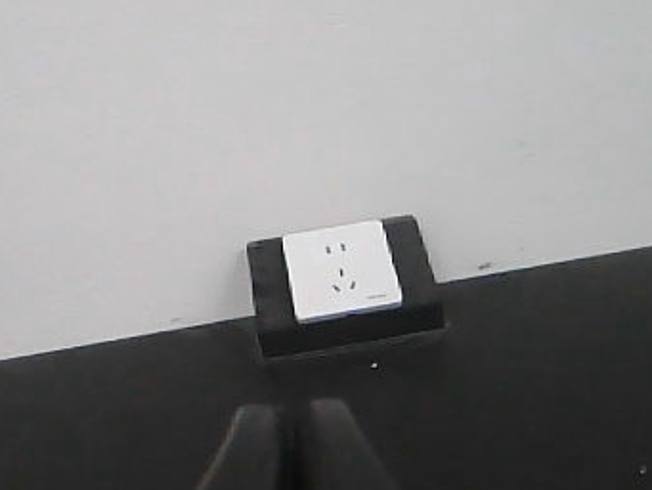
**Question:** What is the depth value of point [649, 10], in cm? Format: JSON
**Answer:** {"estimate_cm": 76.4}

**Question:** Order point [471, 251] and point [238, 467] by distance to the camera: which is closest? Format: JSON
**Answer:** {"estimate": "point [238, 467]"}

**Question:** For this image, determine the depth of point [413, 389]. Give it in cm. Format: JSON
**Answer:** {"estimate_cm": 66.2}

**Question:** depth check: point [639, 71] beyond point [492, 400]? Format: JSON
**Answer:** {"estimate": true}

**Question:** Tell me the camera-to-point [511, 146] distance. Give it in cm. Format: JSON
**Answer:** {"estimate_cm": 79.2}

